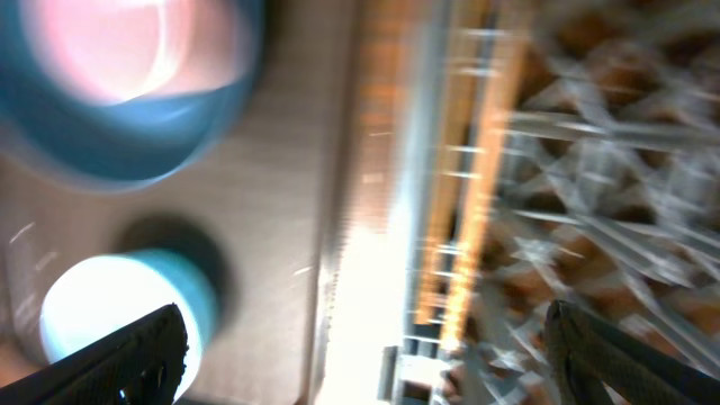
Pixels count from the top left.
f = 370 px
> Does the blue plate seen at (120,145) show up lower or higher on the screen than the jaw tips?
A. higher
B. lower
A
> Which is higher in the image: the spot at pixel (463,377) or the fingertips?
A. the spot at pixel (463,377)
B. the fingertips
B
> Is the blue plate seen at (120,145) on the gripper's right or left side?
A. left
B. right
A
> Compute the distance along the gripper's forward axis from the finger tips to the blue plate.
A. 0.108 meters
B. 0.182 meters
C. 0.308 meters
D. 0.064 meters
B
